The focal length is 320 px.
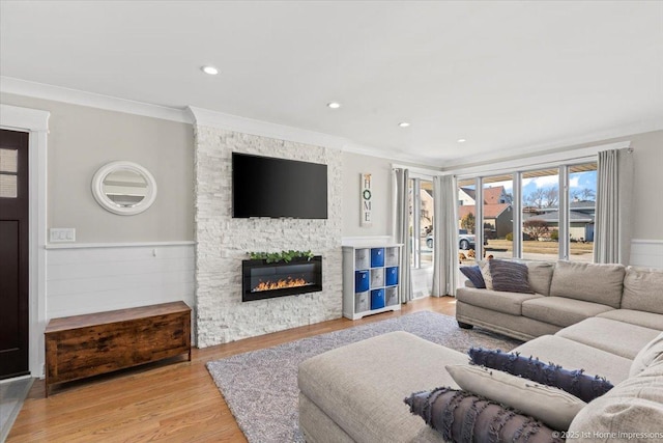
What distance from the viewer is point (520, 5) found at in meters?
1.80

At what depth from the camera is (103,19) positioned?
195 cm

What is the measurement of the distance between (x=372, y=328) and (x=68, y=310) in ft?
10.5

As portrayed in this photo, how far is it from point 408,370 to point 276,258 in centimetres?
245

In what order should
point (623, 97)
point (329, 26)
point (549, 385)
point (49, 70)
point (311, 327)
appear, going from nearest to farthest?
point (549, 385) < point (329, 26) < point (49, 70) < point (623, 97) < point (311, 327)

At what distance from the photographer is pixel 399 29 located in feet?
6.66

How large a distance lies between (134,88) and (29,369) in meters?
2.66

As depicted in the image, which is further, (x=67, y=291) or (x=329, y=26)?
(x=67, y=291)

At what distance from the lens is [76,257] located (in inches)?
119

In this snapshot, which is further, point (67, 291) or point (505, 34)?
point (67, 291)

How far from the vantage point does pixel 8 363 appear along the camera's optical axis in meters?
2.77

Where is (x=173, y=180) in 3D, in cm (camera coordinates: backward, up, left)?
(-349, 45, 171)

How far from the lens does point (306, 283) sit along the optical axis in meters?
4.23

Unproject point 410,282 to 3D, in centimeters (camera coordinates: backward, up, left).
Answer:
(-550, -104, -135)

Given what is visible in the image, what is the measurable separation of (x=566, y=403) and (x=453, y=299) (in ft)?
17.0

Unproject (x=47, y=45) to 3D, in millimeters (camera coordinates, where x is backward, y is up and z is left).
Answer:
(-2219, 1212, 1957)

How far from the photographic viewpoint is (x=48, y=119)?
2900 millimetres

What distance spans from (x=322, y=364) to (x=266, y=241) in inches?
93.0

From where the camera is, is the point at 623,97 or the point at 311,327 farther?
the point at 311,327

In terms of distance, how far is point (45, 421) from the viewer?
2.19m

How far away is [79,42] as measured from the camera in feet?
7.18

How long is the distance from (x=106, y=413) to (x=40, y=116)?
8.35ft

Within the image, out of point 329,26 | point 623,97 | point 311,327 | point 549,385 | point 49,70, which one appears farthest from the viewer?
point 311,327
